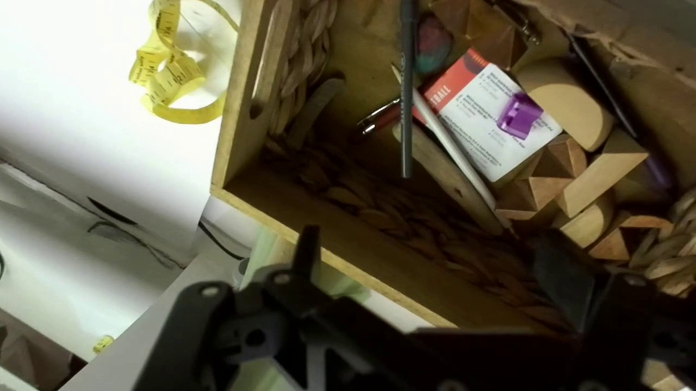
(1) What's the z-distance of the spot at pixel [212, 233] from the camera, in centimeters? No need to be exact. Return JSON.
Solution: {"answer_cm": 45}
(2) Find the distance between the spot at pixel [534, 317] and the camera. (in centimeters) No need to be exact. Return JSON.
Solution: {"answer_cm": 29}
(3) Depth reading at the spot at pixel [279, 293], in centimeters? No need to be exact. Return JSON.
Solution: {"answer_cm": 11}
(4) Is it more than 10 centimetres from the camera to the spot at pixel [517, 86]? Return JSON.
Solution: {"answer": true}
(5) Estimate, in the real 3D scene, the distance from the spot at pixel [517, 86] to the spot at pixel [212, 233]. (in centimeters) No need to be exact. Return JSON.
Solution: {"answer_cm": 35}
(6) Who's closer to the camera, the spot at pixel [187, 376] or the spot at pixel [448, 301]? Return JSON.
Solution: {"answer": "spot at pixel [187, 376]"}
